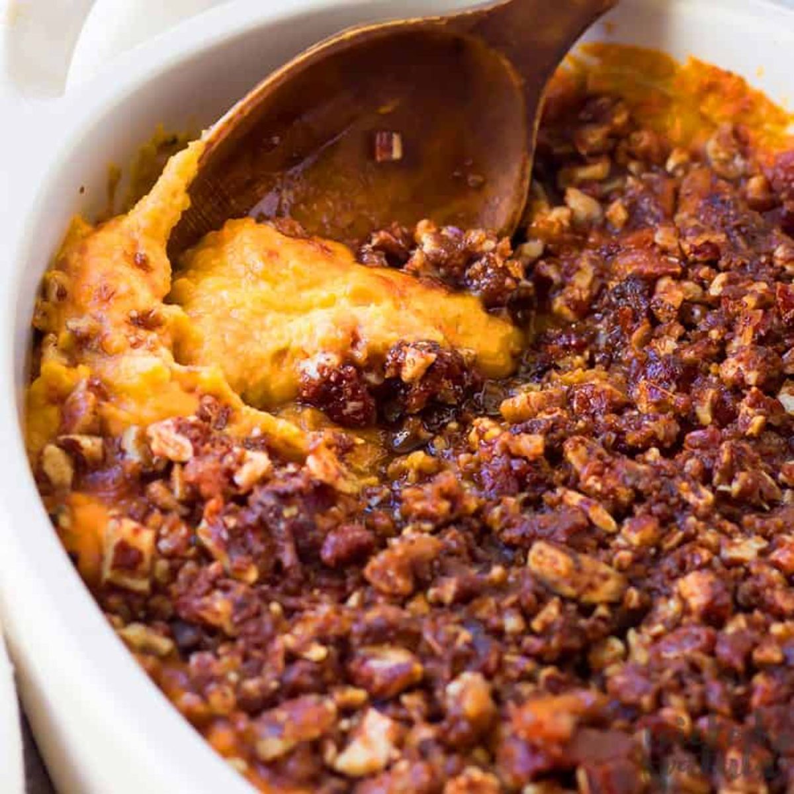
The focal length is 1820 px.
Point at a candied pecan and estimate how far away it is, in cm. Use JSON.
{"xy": [575, 574], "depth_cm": 32.4}
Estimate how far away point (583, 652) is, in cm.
32.0
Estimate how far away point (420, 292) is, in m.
0.389
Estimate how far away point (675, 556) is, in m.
0.332
